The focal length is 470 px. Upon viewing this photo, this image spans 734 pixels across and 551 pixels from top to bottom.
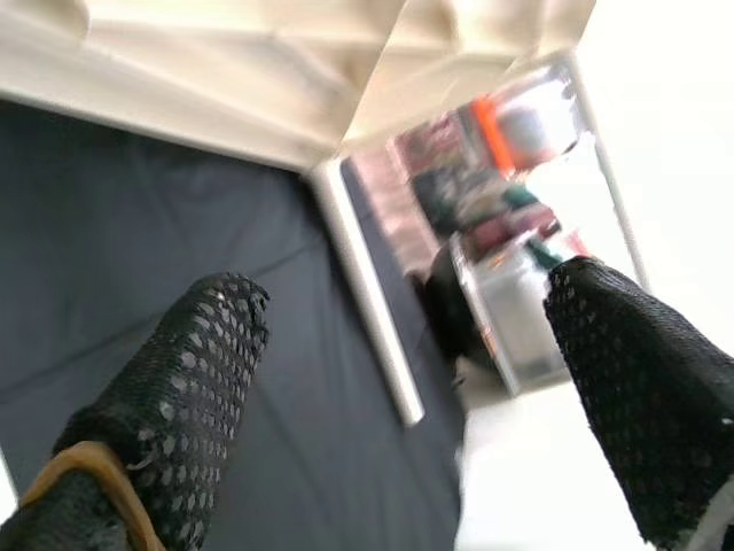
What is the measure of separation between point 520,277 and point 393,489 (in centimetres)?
55.6

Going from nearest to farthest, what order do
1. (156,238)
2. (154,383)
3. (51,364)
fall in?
(154,383), (51,364), (156,238)

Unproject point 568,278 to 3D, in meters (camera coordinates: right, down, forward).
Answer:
(0.039, 0.001, 0.090)

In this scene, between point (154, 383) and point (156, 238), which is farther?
point (156, 238)

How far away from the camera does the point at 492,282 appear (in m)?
0.960

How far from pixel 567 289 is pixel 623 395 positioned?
0.083ft

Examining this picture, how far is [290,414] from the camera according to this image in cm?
38.4

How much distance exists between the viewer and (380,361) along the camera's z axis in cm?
61.0

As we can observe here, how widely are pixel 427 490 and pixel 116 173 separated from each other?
0.516m

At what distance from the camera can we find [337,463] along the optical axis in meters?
0.424

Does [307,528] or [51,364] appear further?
[307,528]

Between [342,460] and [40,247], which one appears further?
[342,460]

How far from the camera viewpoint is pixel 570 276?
90 mm

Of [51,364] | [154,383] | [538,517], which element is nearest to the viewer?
[154,383]

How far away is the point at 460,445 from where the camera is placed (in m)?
0.808

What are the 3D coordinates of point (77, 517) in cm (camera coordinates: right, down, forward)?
(-3.4, 2.9, 5.5)

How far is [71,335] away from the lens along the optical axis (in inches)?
9.02

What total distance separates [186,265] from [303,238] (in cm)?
21.3

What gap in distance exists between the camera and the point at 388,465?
51.9 cm

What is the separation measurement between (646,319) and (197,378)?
0.068 m

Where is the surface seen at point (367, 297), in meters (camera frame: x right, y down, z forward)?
(0.000, 0.035, 0.607)

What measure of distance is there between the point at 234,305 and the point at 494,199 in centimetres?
131.2

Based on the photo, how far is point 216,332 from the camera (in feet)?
0.244
